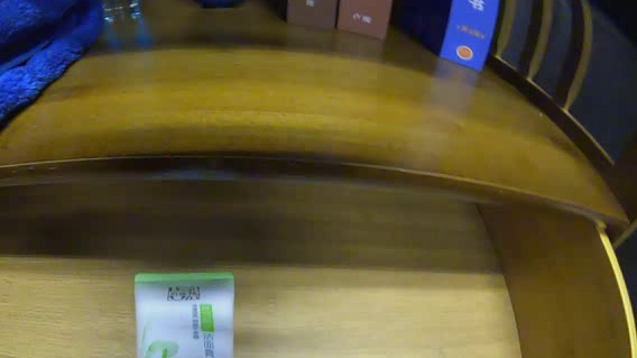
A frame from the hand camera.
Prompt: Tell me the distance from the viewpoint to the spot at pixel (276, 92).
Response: 0.158m.

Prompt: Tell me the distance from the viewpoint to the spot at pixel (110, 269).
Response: 0.192m.

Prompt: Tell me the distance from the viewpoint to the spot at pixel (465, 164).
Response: 0.147m.

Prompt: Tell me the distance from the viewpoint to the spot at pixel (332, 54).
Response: 0.214m.

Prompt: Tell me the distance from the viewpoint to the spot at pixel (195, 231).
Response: 0.226m.

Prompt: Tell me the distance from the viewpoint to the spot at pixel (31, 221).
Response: 0.205m.

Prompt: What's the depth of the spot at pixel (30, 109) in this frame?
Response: 0.127m.

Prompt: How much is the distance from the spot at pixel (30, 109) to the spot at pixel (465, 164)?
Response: 0.187m.

